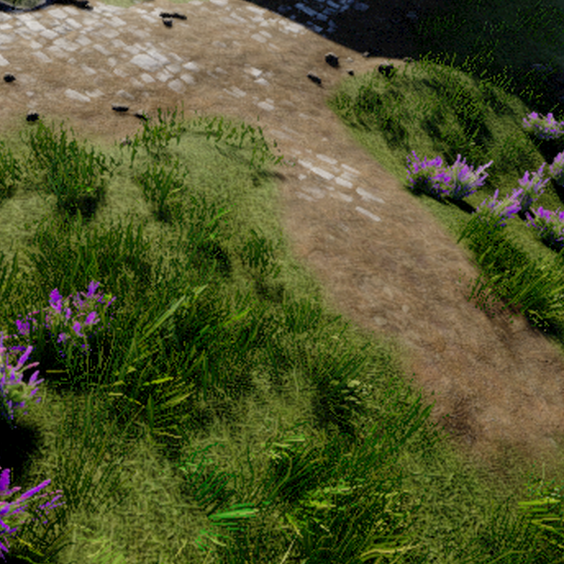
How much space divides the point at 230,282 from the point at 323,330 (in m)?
0.97

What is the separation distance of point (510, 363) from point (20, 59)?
7.67 meters

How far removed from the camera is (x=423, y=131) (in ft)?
31.6

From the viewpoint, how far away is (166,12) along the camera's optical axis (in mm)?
9610

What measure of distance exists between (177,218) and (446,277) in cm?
307

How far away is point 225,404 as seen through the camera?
412cm

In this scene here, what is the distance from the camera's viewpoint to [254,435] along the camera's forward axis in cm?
406

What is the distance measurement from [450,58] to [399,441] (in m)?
9.31

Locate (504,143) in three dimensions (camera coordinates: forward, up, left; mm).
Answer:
(9918, 2599, -3998)

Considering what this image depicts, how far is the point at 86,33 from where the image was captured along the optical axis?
27.4ft

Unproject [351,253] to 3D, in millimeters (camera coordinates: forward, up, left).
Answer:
(5850, 349, -723)

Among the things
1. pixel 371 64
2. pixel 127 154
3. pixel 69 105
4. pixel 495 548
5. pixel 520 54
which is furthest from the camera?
pixel 520 54

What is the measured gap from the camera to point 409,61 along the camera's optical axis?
10.9m

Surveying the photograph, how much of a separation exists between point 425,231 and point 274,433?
376cm

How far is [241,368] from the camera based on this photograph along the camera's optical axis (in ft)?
14.5

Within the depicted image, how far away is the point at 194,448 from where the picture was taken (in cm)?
376

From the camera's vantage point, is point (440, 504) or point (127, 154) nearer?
point (440, 504)

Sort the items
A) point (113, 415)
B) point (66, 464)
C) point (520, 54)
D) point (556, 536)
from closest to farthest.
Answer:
point (66, 464), point (113, 415), point (556, 536), point (520, 54)

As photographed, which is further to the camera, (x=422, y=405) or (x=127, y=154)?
(x=127, y=154)

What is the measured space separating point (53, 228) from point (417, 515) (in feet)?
12.9

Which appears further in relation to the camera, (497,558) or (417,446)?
(417,446)

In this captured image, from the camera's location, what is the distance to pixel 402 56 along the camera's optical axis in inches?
435

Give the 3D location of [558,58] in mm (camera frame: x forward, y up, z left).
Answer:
(12383, 5236, -6304)
